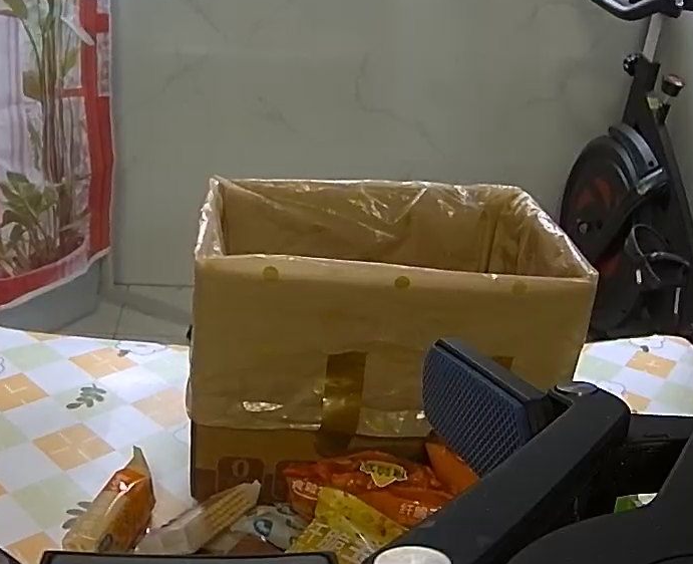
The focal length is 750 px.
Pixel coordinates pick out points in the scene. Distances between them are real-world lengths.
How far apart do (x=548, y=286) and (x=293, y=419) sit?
207 mm

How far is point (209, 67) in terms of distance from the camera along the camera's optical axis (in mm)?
1842

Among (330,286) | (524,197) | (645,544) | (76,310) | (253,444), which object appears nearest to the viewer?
(645,544)

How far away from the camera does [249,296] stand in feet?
1.654

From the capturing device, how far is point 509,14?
1.882 metres

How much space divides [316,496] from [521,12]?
5.605 ft

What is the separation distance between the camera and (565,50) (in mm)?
1936

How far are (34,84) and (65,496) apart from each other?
1079mm

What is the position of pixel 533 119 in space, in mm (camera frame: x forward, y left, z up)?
(2004, -527, 431)

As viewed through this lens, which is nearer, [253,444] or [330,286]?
[330,286]

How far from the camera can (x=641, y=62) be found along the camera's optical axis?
1608mm

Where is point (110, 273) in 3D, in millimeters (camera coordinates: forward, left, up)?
(1911, 619, 16)

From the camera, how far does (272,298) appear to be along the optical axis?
0.505 metres

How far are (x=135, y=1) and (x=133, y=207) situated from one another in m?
0.555

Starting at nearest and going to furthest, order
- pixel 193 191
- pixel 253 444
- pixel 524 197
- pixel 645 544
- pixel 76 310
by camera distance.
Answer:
pixel 645 544 → pixel 253 444 → pixel 524 197 → pixel 76 310 → pixel 193 191

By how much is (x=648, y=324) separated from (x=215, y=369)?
4.603ft

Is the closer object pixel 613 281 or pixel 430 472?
pixel 430 472

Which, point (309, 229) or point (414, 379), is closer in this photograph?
point (414, 379)

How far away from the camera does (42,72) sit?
54.72 inches

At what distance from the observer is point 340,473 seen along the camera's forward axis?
0.491 m

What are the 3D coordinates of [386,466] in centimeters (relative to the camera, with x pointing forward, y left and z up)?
(49.9, -3.0, -12.5)

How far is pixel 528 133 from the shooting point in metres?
2.017

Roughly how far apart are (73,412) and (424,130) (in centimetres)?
149.1
